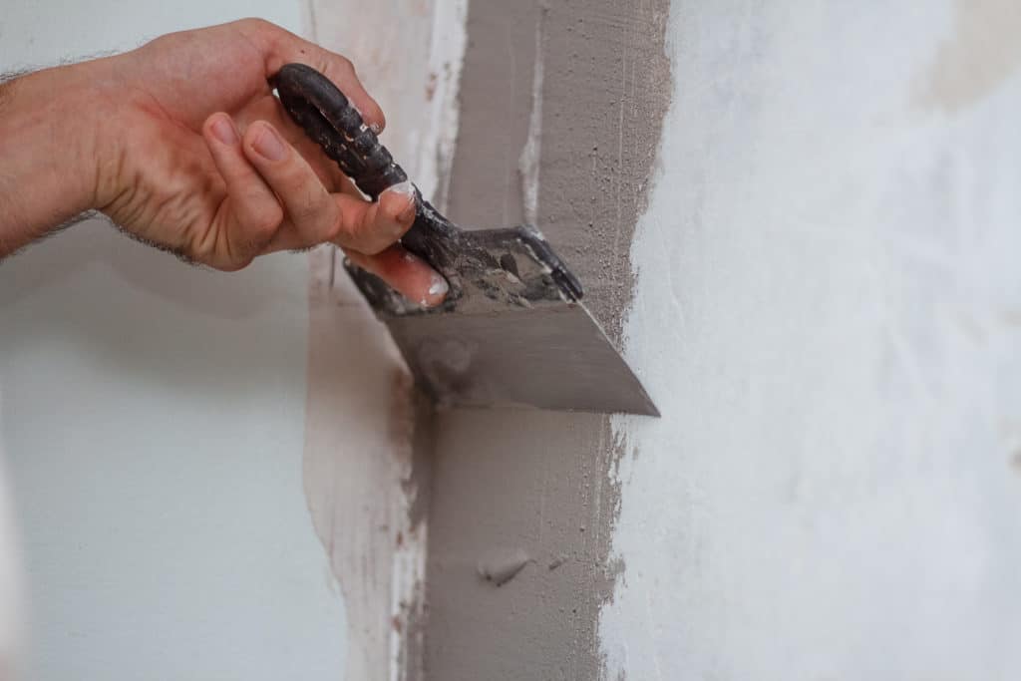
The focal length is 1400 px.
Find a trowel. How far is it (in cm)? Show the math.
Position in the image: (487, 293)
Edge pixels: (272, 82), (600, 413)
Size in the image = sqrt((600 - 272)^2 + (413 - 82)^2) = 466 px
True size: about 20.4 cm
Depth = focal length * true size / size in the image = 1400 * 20.4 / 466 = 61.3 cm
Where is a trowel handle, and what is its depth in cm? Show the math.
Position in the image: (337, 128)
Edge pixels: (282, 68), (390, 185)
Size in the image = sqrt((390 - 282)^2 + (185 - 68)^2) = 159 px
True size: about 6.8 cm
Depth = focal length * true size / size in the image = 1400 * 6.8 / 159 = 59.9 cm
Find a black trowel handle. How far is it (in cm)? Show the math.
Position in the image: (386, 173)
Edge pixels: (272, 79), (576, 299)
Size in the image = sqrt((576 - 272)^2 + (299 - 79)^2) = 375 px
True size: about 15.9 cm
Depth = focal length * true size / size in the image = 1400 * 15.9 / 375 = 59.4 cm
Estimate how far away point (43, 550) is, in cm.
60.4
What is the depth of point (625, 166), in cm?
63.0
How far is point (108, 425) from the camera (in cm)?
62.5
